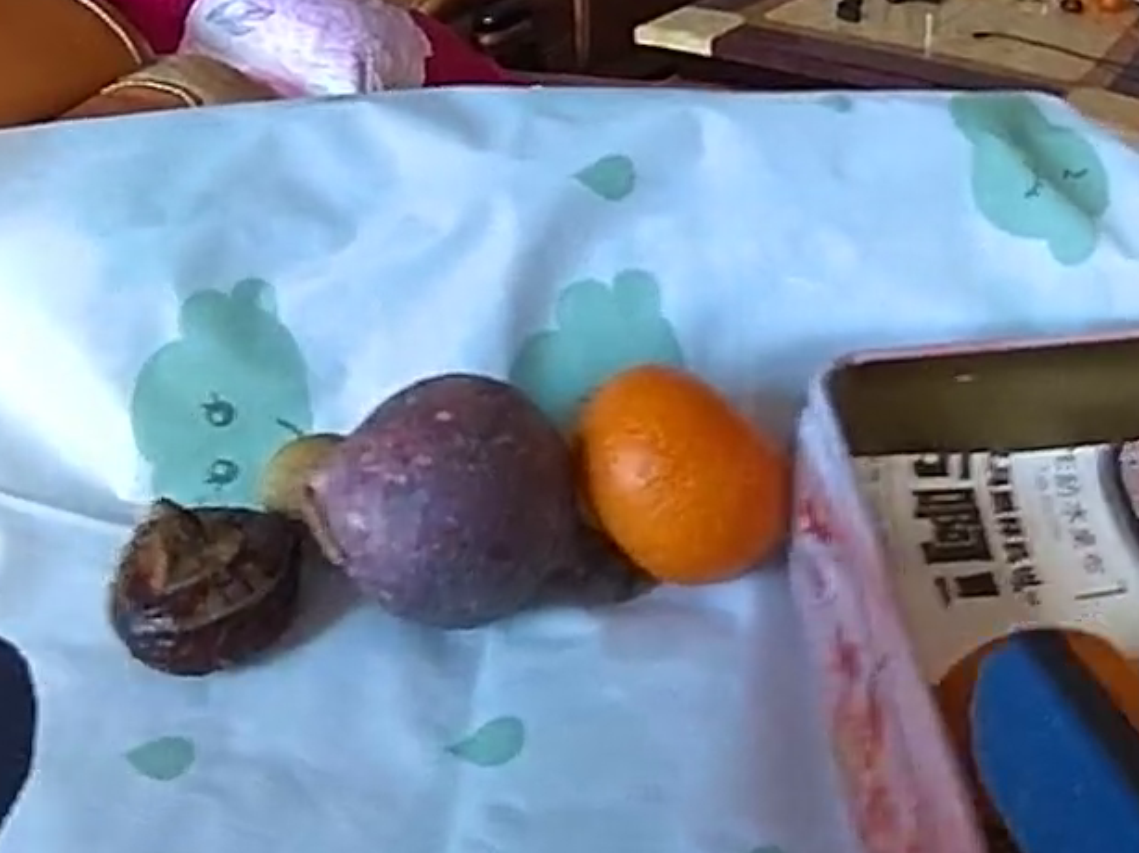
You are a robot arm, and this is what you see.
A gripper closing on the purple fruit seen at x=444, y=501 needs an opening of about 4.8 cm.
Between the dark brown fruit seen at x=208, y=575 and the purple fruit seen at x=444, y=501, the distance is 5.2 cm.
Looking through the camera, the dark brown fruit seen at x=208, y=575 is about 21.5 cm away.
